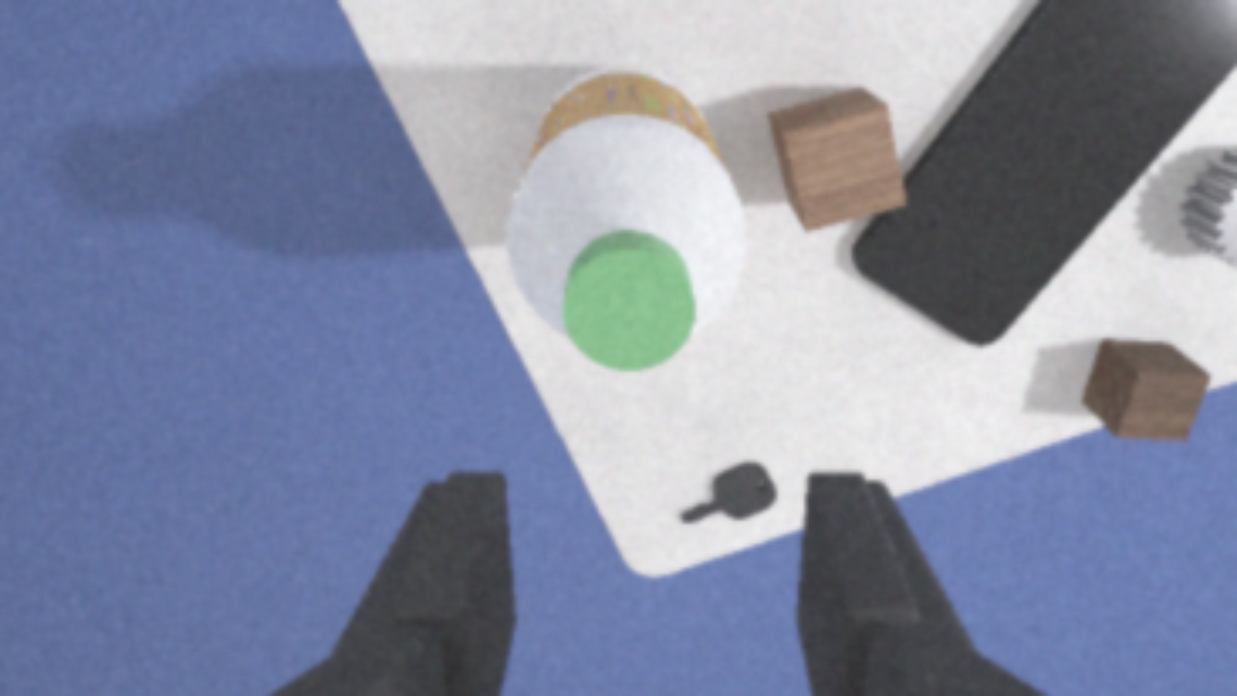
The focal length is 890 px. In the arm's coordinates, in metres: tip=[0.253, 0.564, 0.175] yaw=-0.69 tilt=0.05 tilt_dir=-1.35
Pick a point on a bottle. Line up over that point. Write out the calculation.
Bottle: at (630, 211)
Spot straight below the gripper: (638, 263)
Error right in the picture ≈ -0.002 m
Error up in the picture ≈ 0.005 m
Picture right, in the arm's axes = (cos(yaw), sin(yaw)) = (cos(-0.69), sin(-0.69)) = (0.771, -0.637)
Picture up, in the arm's axes = (-sin(yaw), cos(yaw)) = (0.637, 0.771)
Move = error right × picture right + error up × picture up = -0.002 × (0.771, -0.637) + 0.005 × (0.637, 0.771) = (0.002, 0.005) m
Target = tip + move = (0.253, 0.564) + (0.002, 0.005) = (0.255, 0.569) m
Distance to move = √(0.002² + 0.005²) = 0.005 m
Lined up to begin with (within 0.02 m)? 0.005 < 0.02, so yes
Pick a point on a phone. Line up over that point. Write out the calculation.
Phone: at (1059, 126)
Spot straight below the gripper: (638, 263)
Error right in the picture ≈ 0.159 m
Error up in the picture ≈ 0.001 m
Picture right, in the arm's axes = (cos(yaw), sin(yaw)) = (cos(-0.69), sin(-0.69)) = (0.771, -0.637)
Picture up, in the arm's axes = (-sin(yaw), cos(yaw)) = (0.637, 0.771)
Move = error right × picture right + error up × picture up = 0.159 × (0.771, -0.637) + 0.001 × (0.637, 0.771) = (0.123, -0.101) m
Target = tip + move = (0.253, 0.564) + (0.123, -0.101) = (0.376, 0.463) m
Distance to move = √(0.123² + (-0.101)²) = 0.159 m
Lined up to begin with (within 0.02 m)? 0.159 ≥ 0.02, so no
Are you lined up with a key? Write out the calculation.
Key: at (738, 494)
Spot straight below the gripper: (638, 263)
Error right in the picture ≈ 0.047 m
Error up in the picture ≈ -0.164 m
Picture right, in the arm's axes = (cos(yaw), sin(yaw)) = (cos(-0.69), sin(-0.69)) = (0.771, -0.637)
Picture up, in the arm's axes = (-sin(yaw), cos(yaw)) = (0.637, 0.771)
Move = error right × picture right + error up × picture up = 0.047 × (0.771, -0.637) + (-0.164) × (0.637, 0.771) = (-0.068, -0.156) m
Target = tip + move = (0.253, 0.564) + (-0.068, -0.156) = (0.185, 0.408) m
Distance to move = √((-0.068)² + (-0.156)²) = 0.170 m
Lined up (within 0.02 m)? 0.170 ≥ 0.02, so no
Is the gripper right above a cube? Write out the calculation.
Cube: at (836, 157)
Spot straight below the gripper: (638, 263)
Error right in the picture ≈ 0.069 m
Error up in the picture ≈ -0.004 m
Picture right, in the arm's axes = (cos(yaw), sin(yaw)) = (cos(-0.69), sin(-0.69)) = (0.771, -0.637)
Picture up, in the arm's axes = (-sin(yaw), cos(yaw)) = (0.637, 0.771)
Move = error right × picture right + error up × picture up = 0.069 × (0.771, -0.637) + (-0.004) × (0.637, 0.771) = (0.051, -0.047) m
Target = tip + move = (0.253, 0.564) + (0.051, -0.047) = (0.304, 0.517) m
Distance to move = √(0.051² + (-0.047)²) = 0.069 m
Lined up (within 0.02 m)? 0.069 ≥ 0.02, so no
